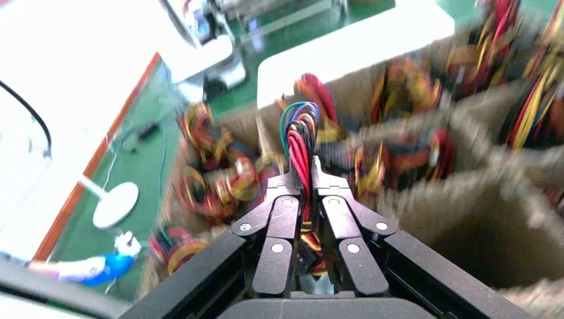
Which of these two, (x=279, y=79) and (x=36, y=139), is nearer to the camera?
(x=279, y=79)

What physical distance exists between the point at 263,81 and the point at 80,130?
259.3 cm

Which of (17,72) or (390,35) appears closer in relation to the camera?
(390,35)

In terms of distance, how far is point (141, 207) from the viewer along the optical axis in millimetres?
2010

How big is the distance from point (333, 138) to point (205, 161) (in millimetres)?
154

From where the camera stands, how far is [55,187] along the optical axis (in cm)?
235.3

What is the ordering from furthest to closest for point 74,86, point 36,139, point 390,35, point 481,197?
1. point 74,86
2. point 36,139
3. point 390,35
4. point 481,197

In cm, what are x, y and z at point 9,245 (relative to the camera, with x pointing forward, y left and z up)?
(198.4, 189.1, -57.2)

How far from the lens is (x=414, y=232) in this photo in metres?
0.241

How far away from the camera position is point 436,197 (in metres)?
0.215

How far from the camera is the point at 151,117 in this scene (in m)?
2.797

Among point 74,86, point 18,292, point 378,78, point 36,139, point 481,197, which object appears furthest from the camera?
point 74,86

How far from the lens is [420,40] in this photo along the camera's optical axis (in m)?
0.755

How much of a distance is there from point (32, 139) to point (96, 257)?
83.4cm

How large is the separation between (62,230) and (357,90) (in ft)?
8.988

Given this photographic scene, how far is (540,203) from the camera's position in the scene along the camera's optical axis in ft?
0.618

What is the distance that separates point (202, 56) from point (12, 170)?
1.612 m

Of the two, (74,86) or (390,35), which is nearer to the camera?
(390,35)

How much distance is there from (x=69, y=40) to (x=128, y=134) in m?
1.073

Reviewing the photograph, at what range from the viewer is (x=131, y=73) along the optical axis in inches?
137.20

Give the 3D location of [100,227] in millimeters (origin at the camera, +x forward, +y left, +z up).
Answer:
(2080, 1324, -470)

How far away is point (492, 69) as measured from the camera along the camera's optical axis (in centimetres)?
27.6

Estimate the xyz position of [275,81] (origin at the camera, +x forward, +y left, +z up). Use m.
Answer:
(0.888, 0.026, 0.249)
